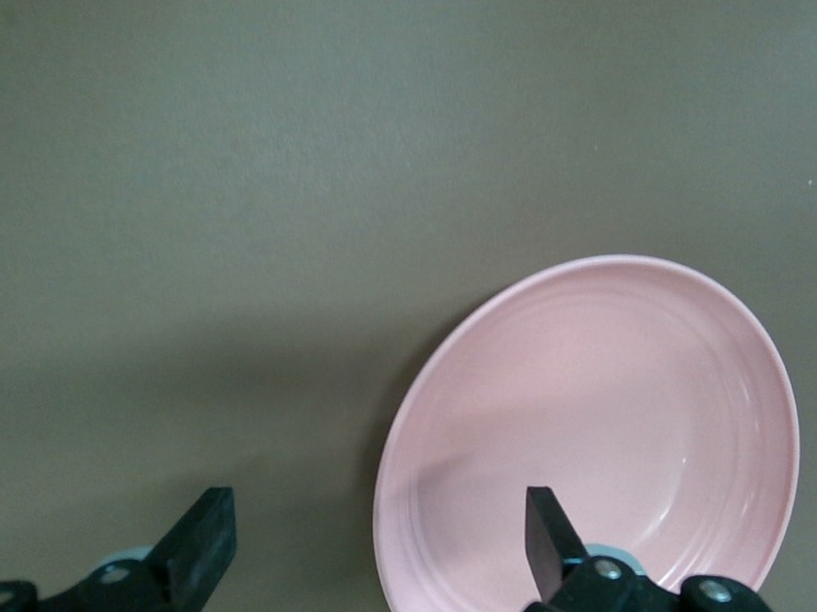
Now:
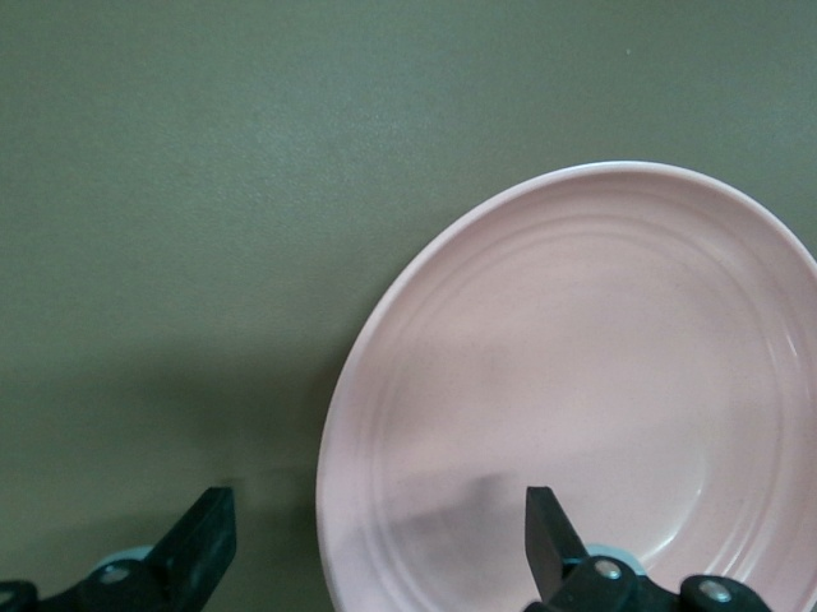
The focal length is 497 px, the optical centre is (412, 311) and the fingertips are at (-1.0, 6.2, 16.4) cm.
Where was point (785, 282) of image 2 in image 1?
[745, 346]
